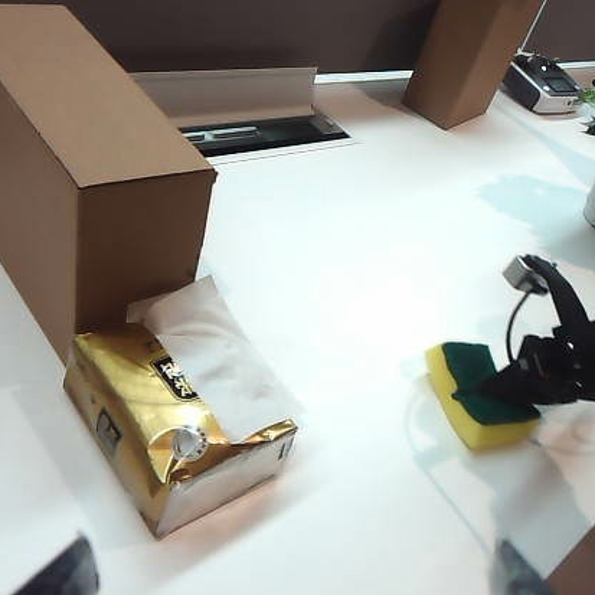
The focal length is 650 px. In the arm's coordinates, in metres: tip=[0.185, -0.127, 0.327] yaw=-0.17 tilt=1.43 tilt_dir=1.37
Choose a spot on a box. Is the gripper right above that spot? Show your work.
Box: pixel (69, 163)
Going straight down, the gripper lands: below the picture
Error right in the picture ~ -0.136 m
Error up in the picture ~ 0.299 m
Picture right, in the arm's axes = (cos(yaw), sin(yaw)) = (cos(-0.17), sin(-0.17)) = (0.986, -0.169)
Picture up, in the arm's axes = (-sin(yaw), cos(yaw)) = (0.169, 0.986)
Move = error right * picture right + error up * picture up = -0.136 * (0.986, -0.169) + 0.299 * (0.169, 0.986) = (-0.084, 0.318) m
New position = tip + move = (0.185, -0.127) + (-0.084, 0.318) = (0.101, 0.191) m
Length of the move = sqrt((-0.084)**2 + 0.318**2) = 0.329 m
Lined up (within 0.02 m)? 0.329 >= 0.02, so no
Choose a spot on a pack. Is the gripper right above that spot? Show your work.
Pack: pixel (176, 427)
Going straight down, the gripper lands: below the picture
Error right in the picture ~ -0.045 m
Error up in the picture ~ 0.224 m
Picture right, in the arm's axes = (cos(yaw), sin(yaw)) = (cos(-0.17), sin(-0.17)) = (0.986, -0.169)
Picture up, in the arm's axes = (-sin(yaw), cos(yaw)) = (0.169, 0.986)
Move = error right * picture right + error up * picture up = -0.045 * (0.986, -0.169) + 0.224 * (0.169, 0.986) = (-0.007, 0.228) m
New position = tip + move = (0.185, -0.127) + (-0.007, 0.228) = (0.178, 0.101) m
Length of the move = sqrt((-0.007)**2 + 0.228**2) = 0.228 m
Lined up (within 0.02 m)? 0.228 >= 0.02, so no
